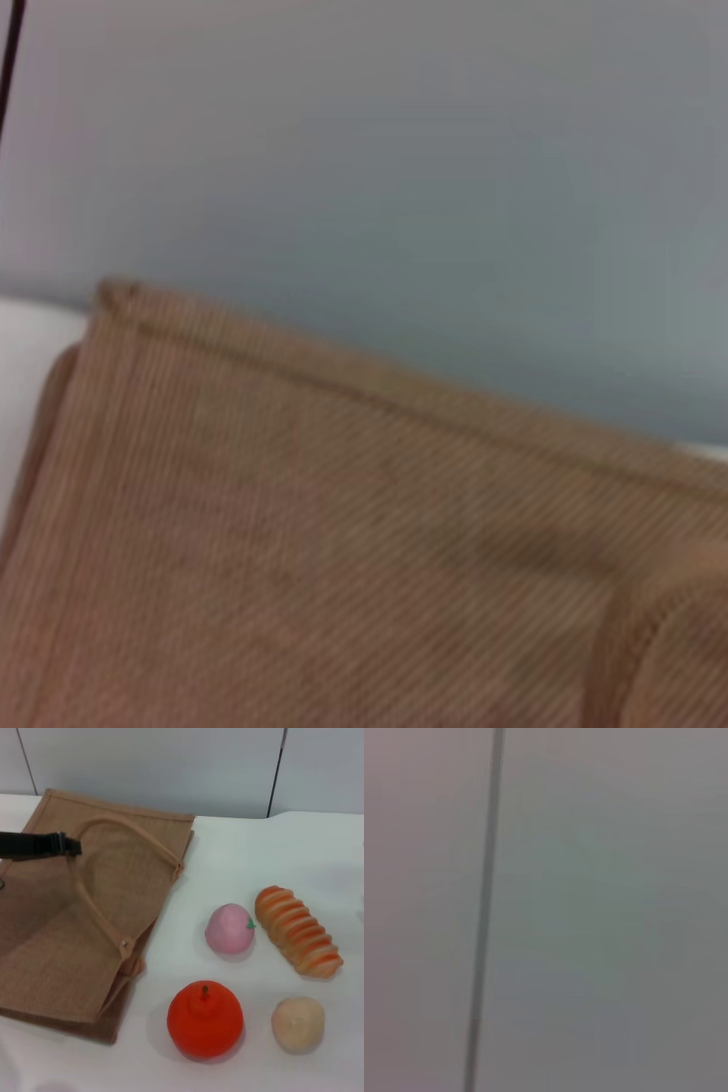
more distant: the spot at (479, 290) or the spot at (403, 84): The spot at (479, 290)
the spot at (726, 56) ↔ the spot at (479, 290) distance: 11 cm
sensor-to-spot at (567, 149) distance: 30 cm
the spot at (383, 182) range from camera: 30 cm
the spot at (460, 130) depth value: 29 cm
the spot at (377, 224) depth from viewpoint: 31 cm
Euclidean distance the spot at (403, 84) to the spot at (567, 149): 6 cm
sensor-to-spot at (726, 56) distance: 29 cm
